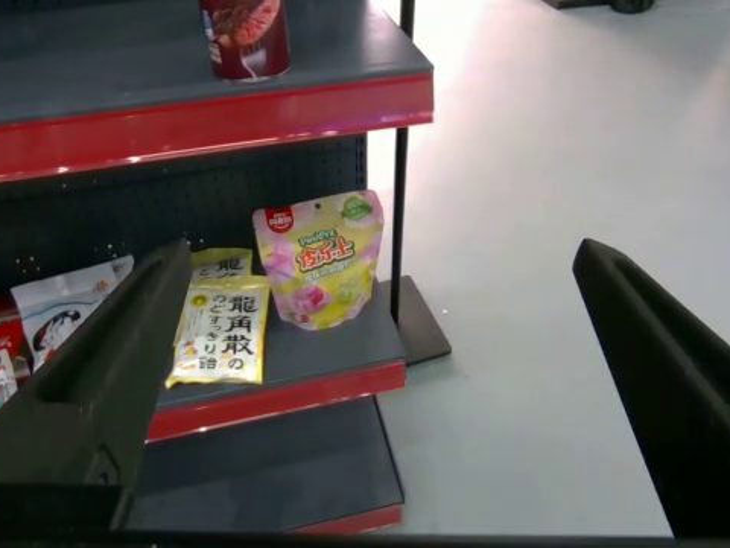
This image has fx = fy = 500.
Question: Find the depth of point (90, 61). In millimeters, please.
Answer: 439 mm

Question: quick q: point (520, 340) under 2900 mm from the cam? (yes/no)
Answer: yes

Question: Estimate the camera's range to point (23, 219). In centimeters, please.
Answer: 74.6 cm

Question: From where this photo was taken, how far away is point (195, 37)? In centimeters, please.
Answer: 47.7 cm

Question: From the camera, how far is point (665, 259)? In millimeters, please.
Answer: 1633 mm

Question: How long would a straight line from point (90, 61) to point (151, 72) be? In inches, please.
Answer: 3.0 in

